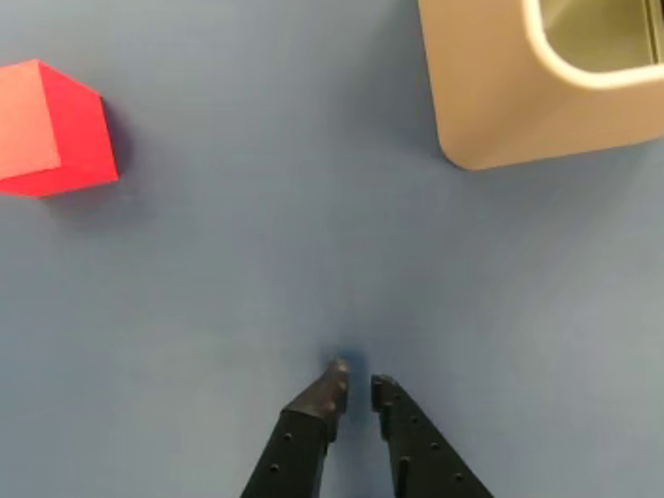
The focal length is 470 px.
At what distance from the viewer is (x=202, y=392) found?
6.04 inches

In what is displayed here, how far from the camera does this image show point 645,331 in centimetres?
14.7

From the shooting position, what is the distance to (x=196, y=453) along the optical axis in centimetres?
15.3

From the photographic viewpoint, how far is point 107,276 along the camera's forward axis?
0.155 m

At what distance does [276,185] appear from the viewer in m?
0.154

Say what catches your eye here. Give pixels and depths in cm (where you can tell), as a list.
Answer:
- red cube [25,128]: 12.4 cm
- container [621,111]

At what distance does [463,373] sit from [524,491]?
0.044m

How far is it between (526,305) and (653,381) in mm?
48

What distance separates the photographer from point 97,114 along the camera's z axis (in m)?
0.150

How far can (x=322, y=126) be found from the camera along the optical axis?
0.153 m

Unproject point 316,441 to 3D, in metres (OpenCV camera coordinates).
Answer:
(-0.004, 0.046, 0.107)

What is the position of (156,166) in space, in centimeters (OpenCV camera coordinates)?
(-5.7, -2.6, 15.5)

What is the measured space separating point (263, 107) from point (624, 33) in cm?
11.5

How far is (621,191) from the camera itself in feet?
0.487

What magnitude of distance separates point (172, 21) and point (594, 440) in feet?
0.629
